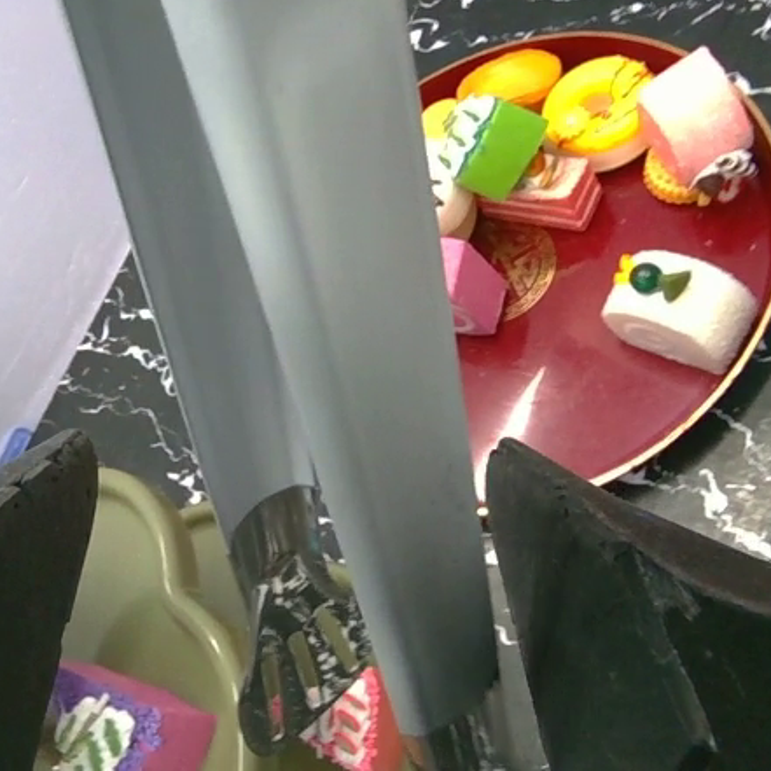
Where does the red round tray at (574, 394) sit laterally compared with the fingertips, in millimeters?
right 145
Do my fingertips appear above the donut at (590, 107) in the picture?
no
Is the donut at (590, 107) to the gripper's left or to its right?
right
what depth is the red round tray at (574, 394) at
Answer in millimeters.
394
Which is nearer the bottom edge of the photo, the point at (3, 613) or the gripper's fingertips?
the point at (3, 613)
